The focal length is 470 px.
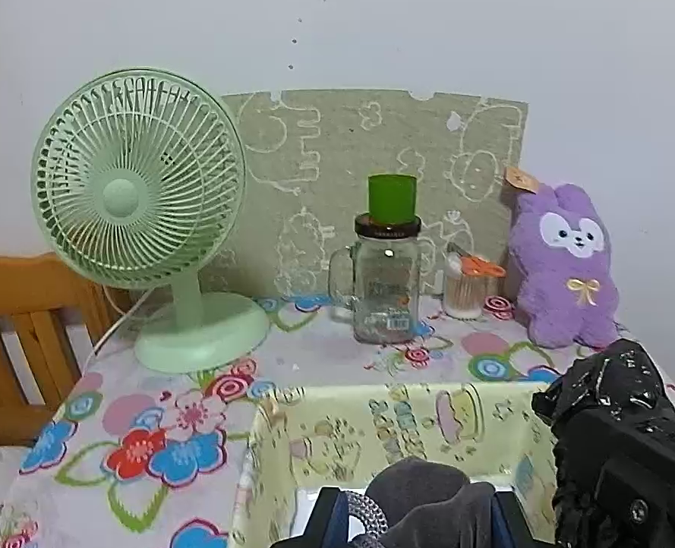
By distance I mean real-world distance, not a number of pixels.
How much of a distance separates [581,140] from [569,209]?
11.1 centimetres

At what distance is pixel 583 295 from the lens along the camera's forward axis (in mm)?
499

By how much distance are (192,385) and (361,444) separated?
0.806ft

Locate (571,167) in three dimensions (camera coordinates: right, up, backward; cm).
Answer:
(31.4, 16.3, -58.4)

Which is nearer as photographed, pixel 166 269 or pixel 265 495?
pixel 265 495

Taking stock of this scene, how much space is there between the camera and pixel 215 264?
0.656m

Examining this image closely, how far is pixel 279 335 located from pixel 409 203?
0.722 ft

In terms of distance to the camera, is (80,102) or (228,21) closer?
(80,102)

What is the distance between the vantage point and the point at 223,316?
0.568 m

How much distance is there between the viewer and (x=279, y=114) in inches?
22.84

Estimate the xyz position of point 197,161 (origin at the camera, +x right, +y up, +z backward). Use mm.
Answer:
(-120, 100, -382)

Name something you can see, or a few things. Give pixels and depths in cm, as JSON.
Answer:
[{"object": "yellow fabric box", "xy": [333, 443], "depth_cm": 29.7}, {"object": "green desk fan", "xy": [143, 215], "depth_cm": 39.0}, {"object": "small toothpick holder", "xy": [466, 291], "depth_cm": 57.1}, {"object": "black bag", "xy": [614, 398], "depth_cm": 10.7}, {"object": "green lid", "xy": [392, 199], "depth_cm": 48.2}]

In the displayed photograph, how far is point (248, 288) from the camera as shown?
66.8 centimetres

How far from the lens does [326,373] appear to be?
1.581ft

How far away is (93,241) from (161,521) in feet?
0.835

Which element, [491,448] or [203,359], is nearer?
[491,448]

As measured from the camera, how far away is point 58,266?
1.998 ft

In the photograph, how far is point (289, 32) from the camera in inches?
21.17
